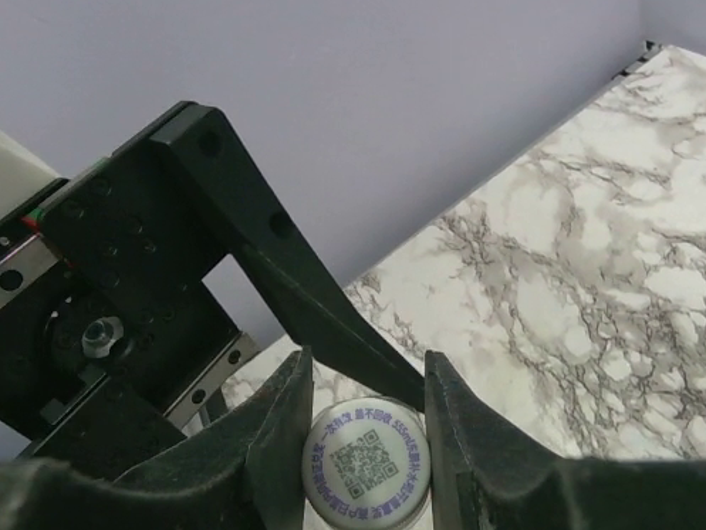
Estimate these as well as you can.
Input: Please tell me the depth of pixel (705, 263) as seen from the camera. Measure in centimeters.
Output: Around 48.5 centimeters.
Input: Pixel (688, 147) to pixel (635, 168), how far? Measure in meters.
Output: Around 0.056 meters.
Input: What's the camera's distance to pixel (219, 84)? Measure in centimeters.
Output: Around 54.5 centimeters.
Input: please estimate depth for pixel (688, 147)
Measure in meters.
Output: Around 0.570 meters.
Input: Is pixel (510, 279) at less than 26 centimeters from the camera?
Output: No.
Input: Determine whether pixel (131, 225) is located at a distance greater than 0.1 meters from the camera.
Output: Yes.
